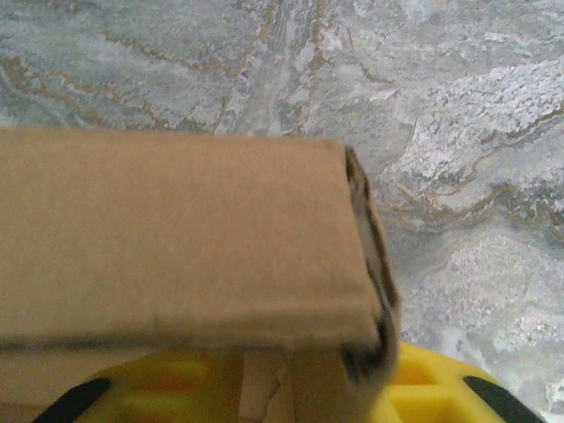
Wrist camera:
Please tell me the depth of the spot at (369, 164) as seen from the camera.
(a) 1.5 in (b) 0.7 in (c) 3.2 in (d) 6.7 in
(d)
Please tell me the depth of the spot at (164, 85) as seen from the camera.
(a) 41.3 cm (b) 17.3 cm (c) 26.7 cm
(b)
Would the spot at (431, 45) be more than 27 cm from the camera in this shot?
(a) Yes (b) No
(b)
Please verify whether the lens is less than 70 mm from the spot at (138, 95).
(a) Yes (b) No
(b)
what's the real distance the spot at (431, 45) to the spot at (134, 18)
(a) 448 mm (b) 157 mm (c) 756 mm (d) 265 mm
(b)
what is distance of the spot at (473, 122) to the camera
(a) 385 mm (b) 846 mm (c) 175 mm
(c)
